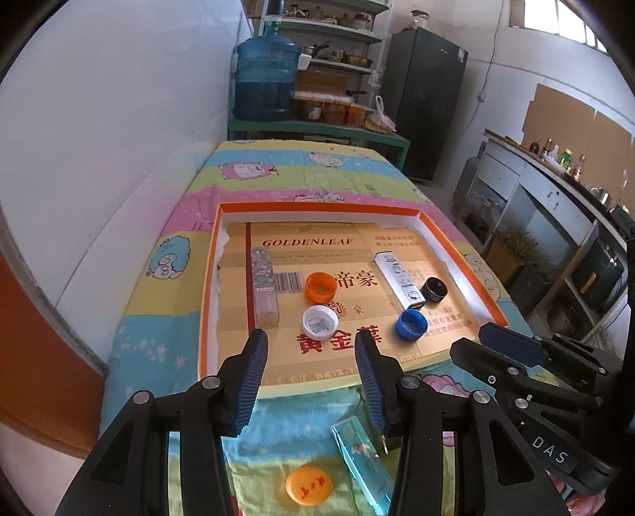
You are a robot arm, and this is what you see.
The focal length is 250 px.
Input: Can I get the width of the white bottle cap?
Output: I'd put it at 1.2 inches.
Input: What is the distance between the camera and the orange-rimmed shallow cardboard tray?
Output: 7.9 inches or so.
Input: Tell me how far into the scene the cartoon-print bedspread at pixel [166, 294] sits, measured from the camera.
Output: 8.4 inches.
